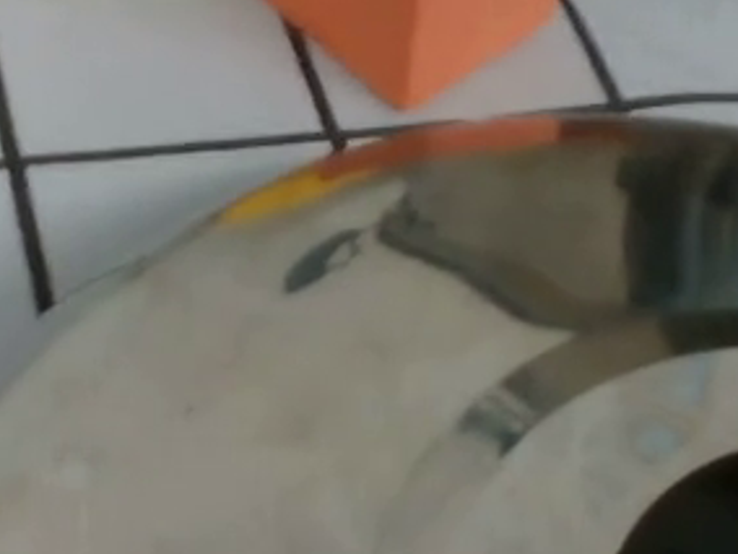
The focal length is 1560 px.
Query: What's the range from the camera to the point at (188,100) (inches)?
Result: About 9.6 in.
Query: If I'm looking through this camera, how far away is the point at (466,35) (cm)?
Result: About 25.3 cm.
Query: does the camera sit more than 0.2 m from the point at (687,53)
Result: Yes.
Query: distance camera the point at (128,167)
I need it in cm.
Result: About 23.1 cm.
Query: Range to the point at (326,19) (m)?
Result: About 0.256 m.
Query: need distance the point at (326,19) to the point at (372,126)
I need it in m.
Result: About 0.021 m.
